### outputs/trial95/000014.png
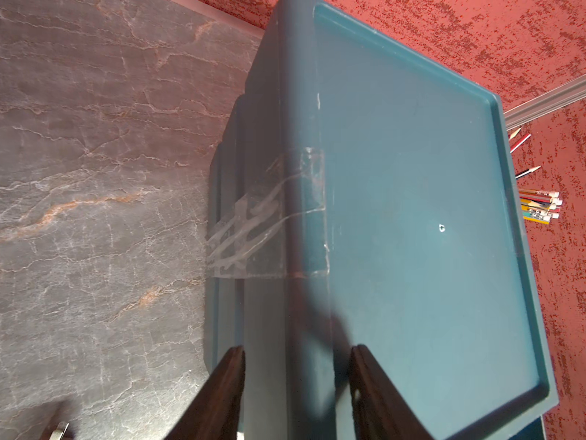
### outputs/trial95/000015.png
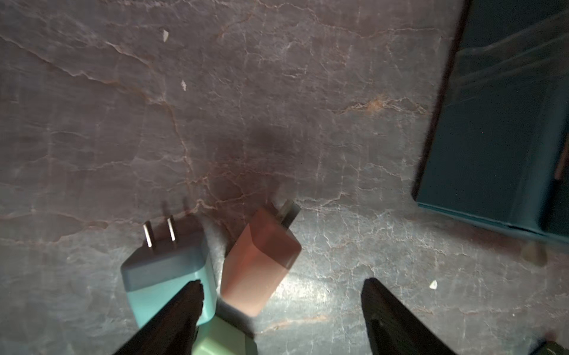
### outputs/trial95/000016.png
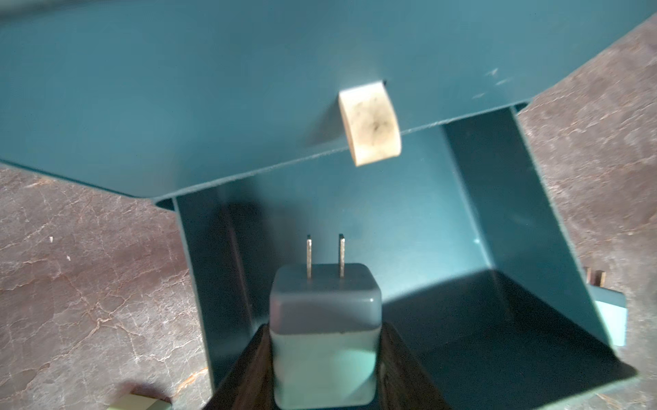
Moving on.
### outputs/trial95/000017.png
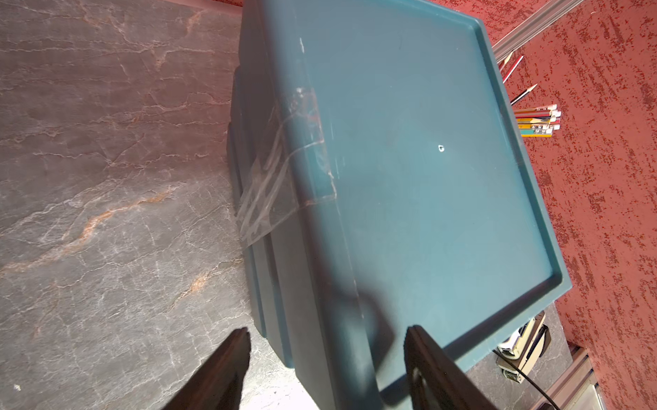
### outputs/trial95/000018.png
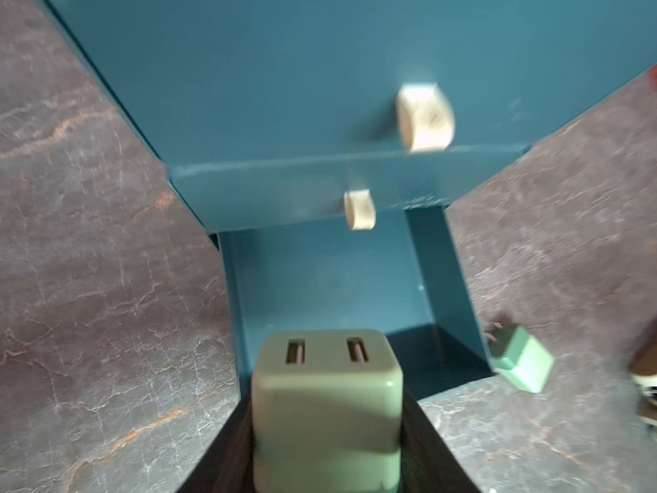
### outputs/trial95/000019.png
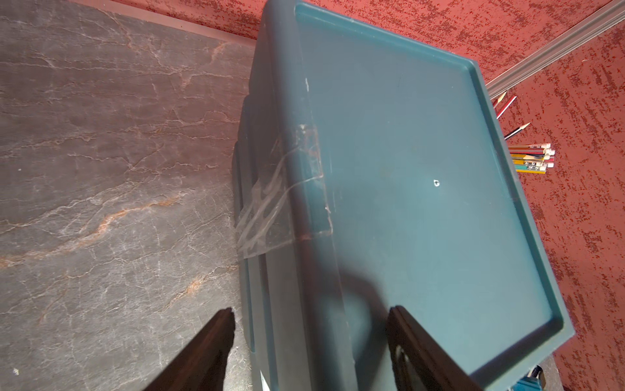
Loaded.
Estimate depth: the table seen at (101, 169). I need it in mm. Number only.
251
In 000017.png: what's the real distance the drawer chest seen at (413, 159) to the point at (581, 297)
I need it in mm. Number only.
749
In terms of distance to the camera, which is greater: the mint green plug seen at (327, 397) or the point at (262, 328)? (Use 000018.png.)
point at (262, 328)
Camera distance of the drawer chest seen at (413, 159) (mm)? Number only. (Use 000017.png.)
131
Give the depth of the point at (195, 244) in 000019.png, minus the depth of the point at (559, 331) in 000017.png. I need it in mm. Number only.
-279
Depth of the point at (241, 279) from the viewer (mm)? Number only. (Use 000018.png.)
245
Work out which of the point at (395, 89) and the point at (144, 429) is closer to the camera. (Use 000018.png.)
point at (395, 89)
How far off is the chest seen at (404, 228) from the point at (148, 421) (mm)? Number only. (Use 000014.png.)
290
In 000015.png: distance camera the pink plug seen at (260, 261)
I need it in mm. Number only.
107
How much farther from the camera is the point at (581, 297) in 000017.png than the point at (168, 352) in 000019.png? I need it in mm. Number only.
338
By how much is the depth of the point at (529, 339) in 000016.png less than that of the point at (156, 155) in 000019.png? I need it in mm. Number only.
138
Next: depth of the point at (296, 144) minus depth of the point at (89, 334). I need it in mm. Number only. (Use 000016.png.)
-141
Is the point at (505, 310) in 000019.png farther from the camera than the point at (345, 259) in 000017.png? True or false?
true
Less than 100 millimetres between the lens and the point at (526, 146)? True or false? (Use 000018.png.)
false
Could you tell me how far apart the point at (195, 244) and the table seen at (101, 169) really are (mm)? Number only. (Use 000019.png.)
131
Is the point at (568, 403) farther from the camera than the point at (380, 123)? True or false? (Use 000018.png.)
true
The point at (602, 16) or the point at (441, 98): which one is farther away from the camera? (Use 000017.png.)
point at (602, 16)
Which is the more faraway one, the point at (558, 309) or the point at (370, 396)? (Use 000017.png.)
point at (558, 309)
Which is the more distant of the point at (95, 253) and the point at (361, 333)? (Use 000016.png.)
point at (95, 253)
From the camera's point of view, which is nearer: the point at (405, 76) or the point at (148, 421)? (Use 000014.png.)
point at (405, 76)
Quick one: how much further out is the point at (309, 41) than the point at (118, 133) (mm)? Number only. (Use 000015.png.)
24
